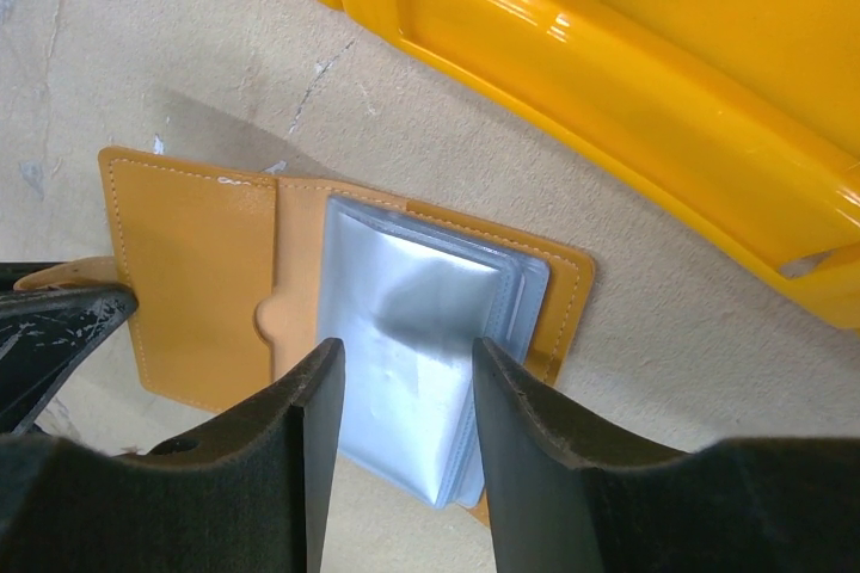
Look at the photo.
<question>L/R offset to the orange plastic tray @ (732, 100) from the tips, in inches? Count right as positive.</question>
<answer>+2.1</answer>
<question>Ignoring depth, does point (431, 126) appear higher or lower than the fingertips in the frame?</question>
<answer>higher</answer>
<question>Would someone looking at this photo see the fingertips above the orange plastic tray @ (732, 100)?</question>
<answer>no</answer>
